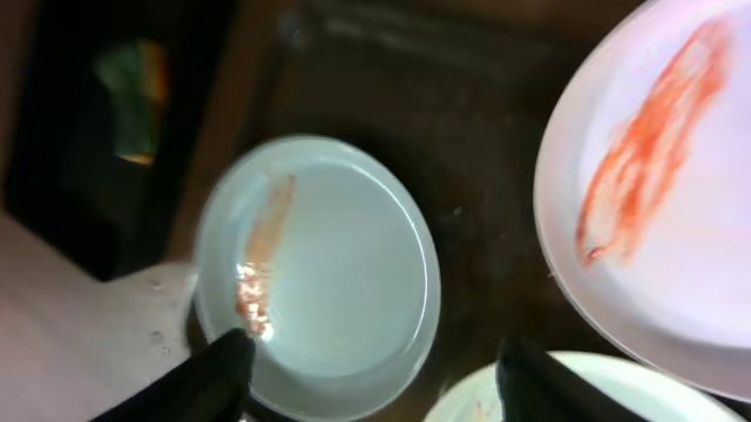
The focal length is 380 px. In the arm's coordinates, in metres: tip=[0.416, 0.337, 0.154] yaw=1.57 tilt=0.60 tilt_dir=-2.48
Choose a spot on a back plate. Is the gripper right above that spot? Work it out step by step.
Back plate: at (669, 176)
Going straight down, the gripper lands at: (469, 272)
Error right in the image ≈ 0.102 m
Error up in the image ≈ 0.055 m
Image right, in the arm's axes = (cos(yaw), sin(yaw)) = (cos(1.57), sin(1.57)) = (0.001, 1.000)
Image up, in the arm's axes = (-sin(yaw), cos(yaw)) = (-1.000, 0.001)
Move = error right × image right + error up × image up = 0.102 × (0.001, 1.000) + 0.055 × (-1.000, 0.001) = (-0.055, 0.102) m
Goal = tip + move = (0.416, 0.337) + (-0.055, 0.102) = (0.361, 0.439) m
Length of the move = √((-0.055)² + 0.102²) = 0.116 m
Lined up (within 0.02 m)? 0.116 ≥ 0.02, so no
